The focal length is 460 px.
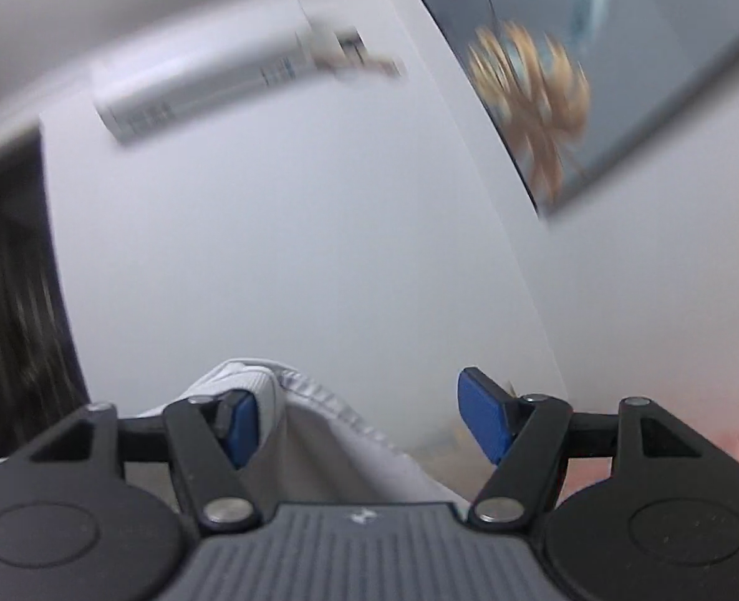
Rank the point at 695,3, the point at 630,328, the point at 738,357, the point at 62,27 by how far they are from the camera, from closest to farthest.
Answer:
the point at 695,3 < the point at 738,357 < the point at 630,328 < the point at 62,27

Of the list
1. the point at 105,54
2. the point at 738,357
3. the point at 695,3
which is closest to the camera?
the point at 695,3

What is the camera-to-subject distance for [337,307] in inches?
58.42

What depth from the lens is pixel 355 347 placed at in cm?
147.0

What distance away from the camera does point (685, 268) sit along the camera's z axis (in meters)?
0.773

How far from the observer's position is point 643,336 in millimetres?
984

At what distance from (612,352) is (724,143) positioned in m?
0.701

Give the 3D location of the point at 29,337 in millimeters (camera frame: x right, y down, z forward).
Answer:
(-1350, 176, 1484)

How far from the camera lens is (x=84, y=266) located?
144.4 centimetres

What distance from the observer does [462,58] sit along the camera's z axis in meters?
1.270

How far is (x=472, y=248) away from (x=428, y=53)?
0.750 m

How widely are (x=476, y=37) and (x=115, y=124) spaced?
1268mm

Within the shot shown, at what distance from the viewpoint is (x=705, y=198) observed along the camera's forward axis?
656 millimetres

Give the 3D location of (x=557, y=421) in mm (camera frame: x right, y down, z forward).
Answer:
(37, 24, 85)

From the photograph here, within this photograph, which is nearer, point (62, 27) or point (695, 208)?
point (695, 208)

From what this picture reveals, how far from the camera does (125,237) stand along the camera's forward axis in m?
1.469

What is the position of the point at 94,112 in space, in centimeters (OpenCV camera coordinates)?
(-110.7, -73.5, 151.0)

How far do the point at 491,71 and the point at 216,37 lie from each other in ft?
3.106

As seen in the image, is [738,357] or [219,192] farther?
[219,192]

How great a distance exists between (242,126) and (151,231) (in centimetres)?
49.8

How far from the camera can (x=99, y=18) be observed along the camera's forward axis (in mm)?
1300

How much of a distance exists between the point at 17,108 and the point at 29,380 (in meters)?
1.159
